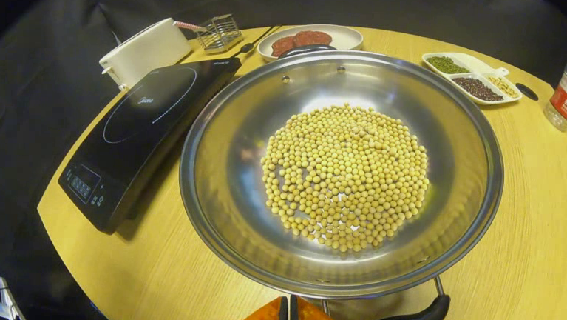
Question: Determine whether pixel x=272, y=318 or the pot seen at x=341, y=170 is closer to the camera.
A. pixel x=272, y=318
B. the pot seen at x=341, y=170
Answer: A.

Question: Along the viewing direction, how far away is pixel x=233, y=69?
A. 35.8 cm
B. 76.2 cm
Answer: A.

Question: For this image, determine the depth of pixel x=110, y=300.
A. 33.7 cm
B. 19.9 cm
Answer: B.

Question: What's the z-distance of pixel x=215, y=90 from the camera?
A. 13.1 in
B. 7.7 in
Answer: A.

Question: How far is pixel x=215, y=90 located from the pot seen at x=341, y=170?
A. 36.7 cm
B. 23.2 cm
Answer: B.

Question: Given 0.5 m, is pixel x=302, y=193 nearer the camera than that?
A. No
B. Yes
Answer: B.

